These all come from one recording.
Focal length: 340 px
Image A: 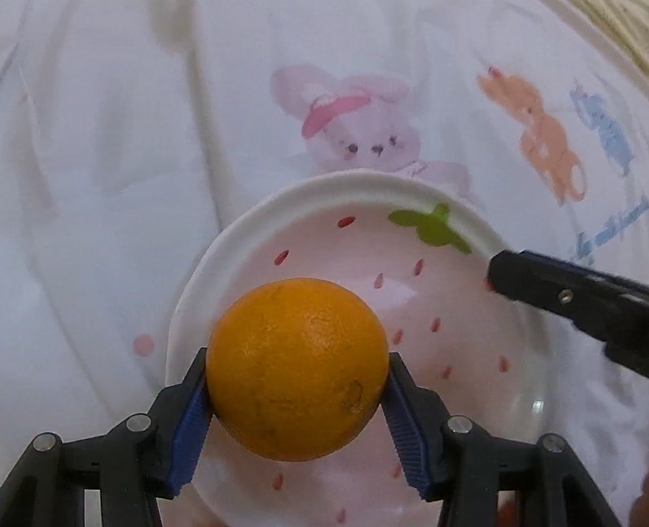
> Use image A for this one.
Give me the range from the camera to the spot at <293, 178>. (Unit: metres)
0.178 metres
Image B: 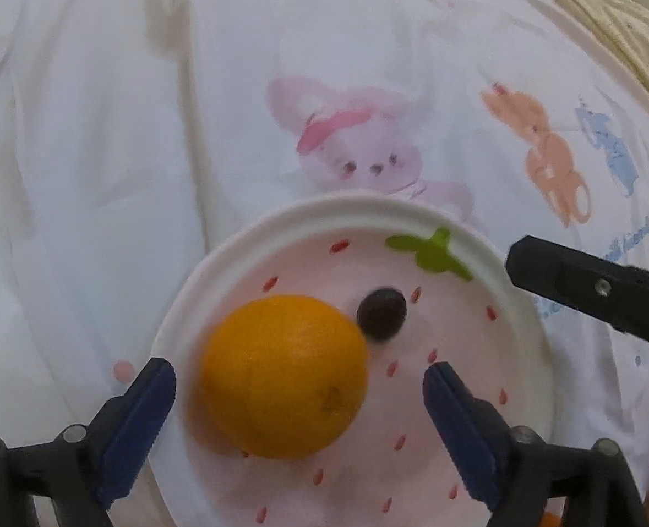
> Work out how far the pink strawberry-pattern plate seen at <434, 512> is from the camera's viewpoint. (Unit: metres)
0.133 metres
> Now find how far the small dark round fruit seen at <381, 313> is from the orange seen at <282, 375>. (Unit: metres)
0.063 metres
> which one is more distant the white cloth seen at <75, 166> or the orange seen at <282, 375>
The white cloth
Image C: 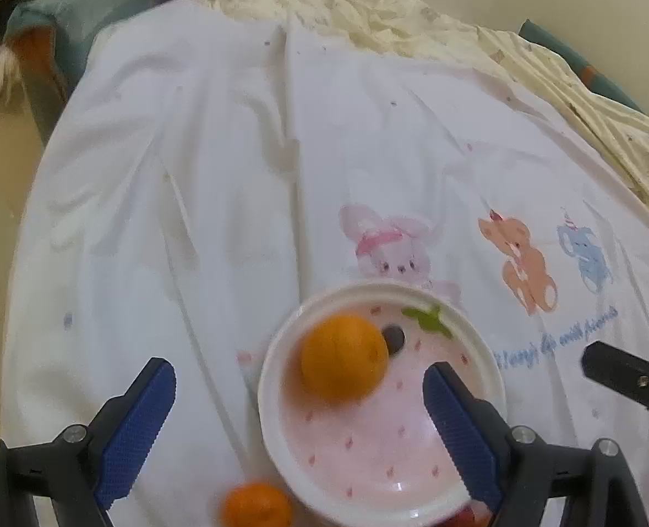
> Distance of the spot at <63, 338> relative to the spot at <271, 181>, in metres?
0.235 metres
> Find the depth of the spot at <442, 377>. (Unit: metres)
0.100 metres
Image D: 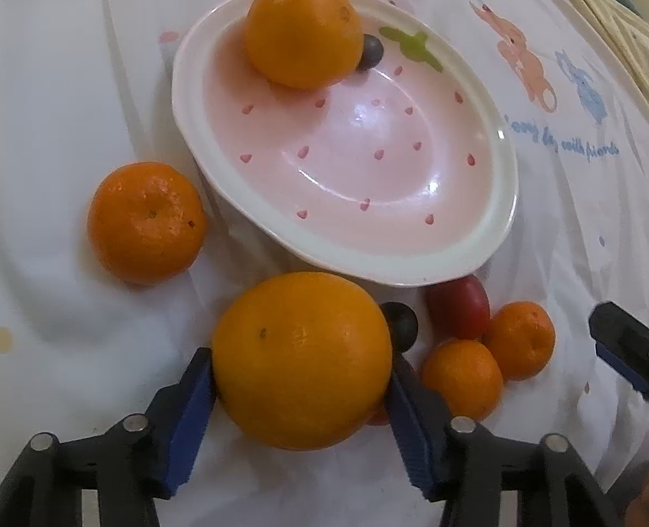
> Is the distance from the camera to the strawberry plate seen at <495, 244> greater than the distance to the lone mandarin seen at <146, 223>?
Yes
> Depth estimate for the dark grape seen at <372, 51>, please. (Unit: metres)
0.177 metres
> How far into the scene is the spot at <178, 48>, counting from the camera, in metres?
0.135 metres
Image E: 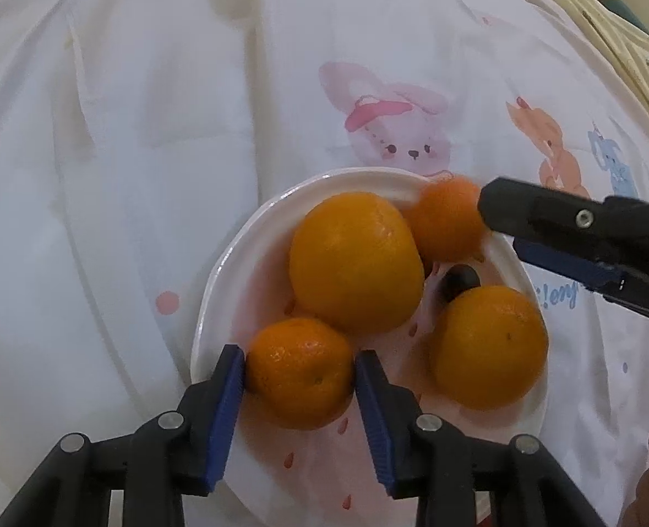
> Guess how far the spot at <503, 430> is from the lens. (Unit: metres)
0.160 metres
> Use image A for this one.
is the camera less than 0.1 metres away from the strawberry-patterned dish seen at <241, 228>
No
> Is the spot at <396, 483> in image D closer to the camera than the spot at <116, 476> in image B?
No
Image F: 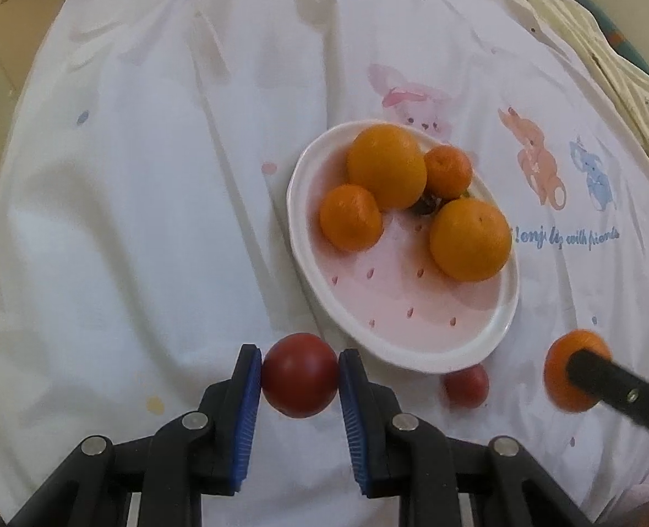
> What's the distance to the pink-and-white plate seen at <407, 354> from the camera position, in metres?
0.197 metres
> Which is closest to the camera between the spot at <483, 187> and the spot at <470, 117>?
The spot at <483, 187>
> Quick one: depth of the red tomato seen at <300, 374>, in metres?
0.113 metres
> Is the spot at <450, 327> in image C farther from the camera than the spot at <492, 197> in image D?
Yes
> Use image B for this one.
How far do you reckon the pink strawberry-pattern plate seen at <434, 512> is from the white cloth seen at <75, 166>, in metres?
0.257 metres
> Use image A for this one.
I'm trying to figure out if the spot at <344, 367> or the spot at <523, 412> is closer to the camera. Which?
The spot at <344, 367>
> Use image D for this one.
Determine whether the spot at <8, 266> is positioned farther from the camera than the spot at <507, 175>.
No
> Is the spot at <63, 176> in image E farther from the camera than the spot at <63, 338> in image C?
No
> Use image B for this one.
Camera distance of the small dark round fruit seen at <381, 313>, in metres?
0.149 metres
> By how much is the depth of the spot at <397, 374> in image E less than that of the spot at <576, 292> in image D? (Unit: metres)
0.047 metres
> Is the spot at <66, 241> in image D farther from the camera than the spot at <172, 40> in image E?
No
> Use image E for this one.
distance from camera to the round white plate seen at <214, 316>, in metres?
0.127 metres
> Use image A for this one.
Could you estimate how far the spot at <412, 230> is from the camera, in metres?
0.181 metres
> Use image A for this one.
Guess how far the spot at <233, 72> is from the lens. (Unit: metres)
0.179 metres
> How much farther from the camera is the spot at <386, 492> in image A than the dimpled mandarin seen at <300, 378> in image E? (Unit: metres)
0.034 metres
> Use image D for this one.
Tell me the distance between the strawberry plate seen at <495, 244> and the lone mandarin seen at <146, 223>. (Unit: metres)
0.156 metres
